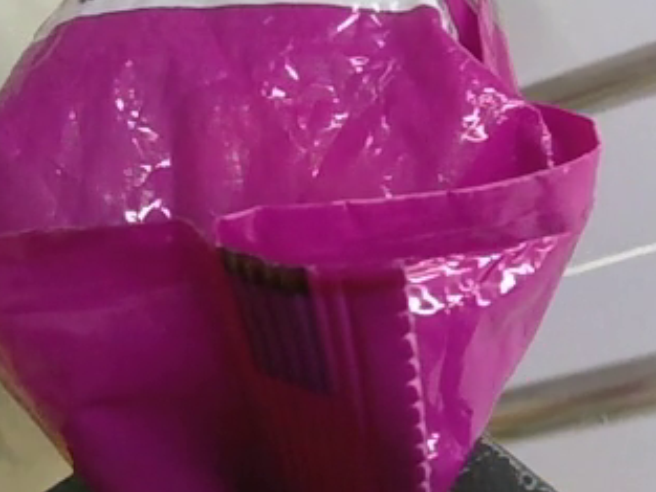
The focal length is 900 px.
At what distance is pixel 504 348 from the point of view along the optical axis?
76mm

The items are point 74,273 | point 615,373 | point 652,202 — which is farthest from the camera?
point 652,202

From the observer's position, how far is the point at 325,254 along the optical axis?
64mm

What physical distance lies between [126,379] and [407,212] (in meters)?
0.02

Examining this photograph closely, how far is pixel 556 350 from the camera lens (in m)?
0.81

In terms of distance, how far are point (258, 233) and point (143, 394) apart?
0.01m

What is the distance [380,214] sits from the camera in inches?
2.59

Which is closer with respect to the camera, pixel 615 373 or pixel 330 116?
pixel 330 116

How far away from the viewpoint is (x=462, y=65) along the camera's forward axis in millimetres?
83

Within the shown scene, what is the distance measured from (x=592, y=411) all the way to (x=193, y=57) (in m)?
0.33

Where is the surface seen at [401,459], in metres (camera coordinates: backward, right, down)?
(-0.065, 0.005, 0.015)

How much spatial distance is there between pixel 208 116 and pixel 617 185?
2.275 ft

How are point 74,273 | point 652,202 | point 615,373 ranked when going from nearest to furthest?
point 74,273, point 615,373, point 652,202

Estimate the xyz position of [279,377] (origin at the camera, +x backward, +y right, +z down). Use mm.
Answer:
(-63, -3, 9)

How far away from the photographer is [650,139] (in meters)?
0.67

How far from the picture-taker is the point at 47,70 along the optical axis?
8.0cm

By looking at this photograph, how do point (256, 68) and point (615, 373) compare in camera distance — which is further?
point (615, 373)

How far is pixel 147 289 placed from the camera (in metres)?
0.06

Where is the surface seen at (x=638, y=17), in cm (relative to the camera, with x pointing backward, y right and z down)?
(-57.7, 20.4, -15.0)

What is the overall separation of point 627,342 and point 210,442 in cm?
76.5

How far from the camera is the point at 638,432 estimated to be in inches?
29.12

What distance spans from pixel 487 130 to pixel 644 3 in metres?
0.54

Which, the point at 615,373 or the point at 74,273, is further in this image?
the point at 615,373
